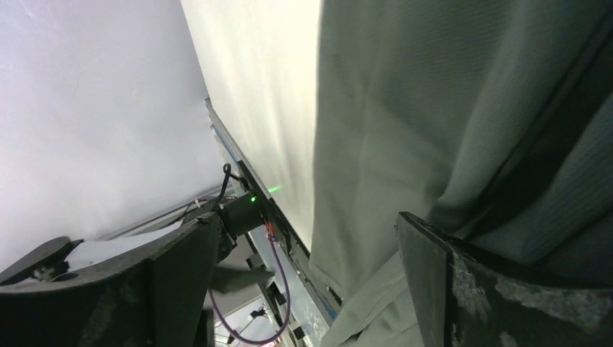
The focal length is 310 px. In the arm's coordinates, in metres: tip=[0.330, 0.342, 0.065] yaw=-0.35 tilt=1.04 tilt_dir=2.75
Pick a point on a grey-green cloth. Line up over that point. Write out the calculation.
Grey-green cloth: pixel (441, 70)
Where the gripper would land: (388, 176)
Gap right in the image ≈ 0.009 m
Gap up in the image ≈ 0.064 m
Image right, in the arm's axes = (cos(yaw), sin(yaw)) = (cos(-0.35), sin(-0.35)) = (0.939, -0.343)
Image up, in the arm's axes = (-sin(yaw), cos(yaw)) = (0.343, 0.939)
Move = gap right · image right + gap up · image up = 0.009 · (0.939, -0.343) + 0.064 · (0.343, 0.939) = (0.030, 0.057) m
Target = tip + move = (0.330, 0.342) + (0.030, 0.057) = (0.360, 0.399) m
Length of the move = √(0.030² + 0.057²) = 0.064 m
Already lined up (within 0.02 m)? 0.064 ≥ 0.02, so no
